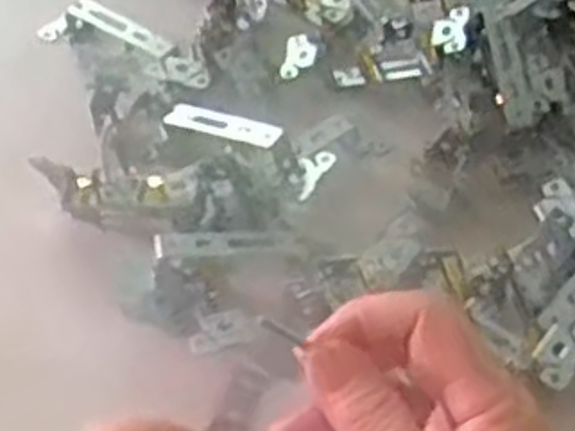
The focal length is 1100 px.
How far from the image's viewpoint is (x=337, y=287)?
0.497m

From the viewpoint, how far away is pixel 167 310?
535 millimetres

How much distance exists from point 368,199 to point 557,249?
10.8 centimetres

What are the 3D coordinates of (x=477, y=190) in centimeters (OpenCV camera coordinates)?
(9.6, -1.3, 55.4)

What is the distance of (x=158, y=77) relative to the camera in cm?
59.3

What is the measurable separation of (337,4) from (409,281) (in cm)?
20.8

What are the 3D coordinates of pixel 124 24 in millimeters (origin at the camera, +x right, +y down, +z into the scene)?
(-89, -106, 620)

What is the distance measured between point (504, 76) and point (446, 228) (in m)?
0.085

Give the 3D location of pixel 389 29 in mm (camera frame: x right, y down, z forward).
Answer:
(56, -104, 608)

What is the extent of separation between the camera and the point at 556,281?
1.619 ft

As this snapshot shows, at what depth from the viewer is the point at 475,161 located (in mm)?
556

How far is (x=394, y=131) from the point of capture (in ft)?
1.943

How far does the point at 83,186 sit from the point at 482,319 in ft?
0.684

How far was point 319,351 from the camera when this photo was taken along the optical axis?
0.384 metres

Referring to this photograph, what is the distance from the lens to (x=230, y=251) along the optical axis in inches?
20.00

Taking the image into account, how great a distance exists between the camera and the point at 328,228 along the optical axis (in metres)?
0.545
